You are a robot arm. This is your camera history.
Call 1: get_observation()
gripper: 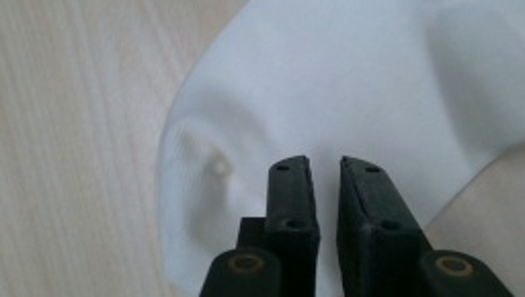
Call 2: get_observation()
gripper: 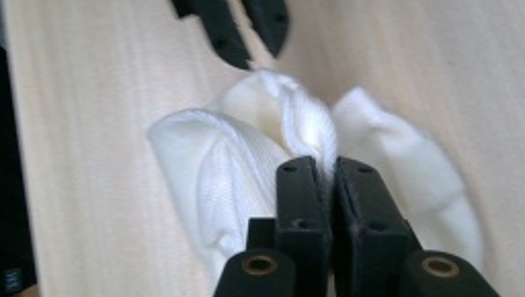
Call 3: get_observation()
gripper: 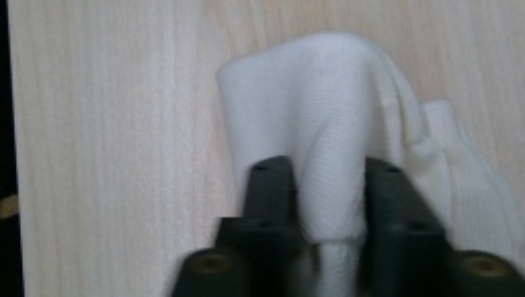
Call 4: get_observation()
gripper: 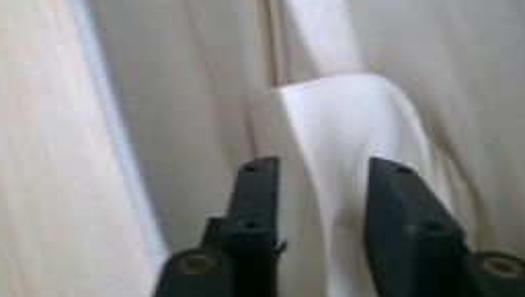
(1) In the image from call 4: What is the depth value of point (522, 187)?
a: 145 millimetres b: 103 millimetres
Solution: a
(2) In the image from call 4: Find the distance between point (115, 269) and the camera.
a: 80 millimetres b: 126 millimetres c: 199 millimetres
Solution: c
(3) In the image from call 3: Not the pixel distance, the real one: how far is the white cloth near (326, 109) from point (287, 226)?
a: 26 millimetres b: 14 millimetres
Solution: a
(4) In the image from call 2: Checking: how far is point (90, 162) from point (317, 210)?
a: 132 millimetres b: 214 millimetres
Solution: a
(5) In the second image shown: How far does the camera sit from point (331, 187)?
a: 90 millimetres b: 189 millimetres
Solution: a
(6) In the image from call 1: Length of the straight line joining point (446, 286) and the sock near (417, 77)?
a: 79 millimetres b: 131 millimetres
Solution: a
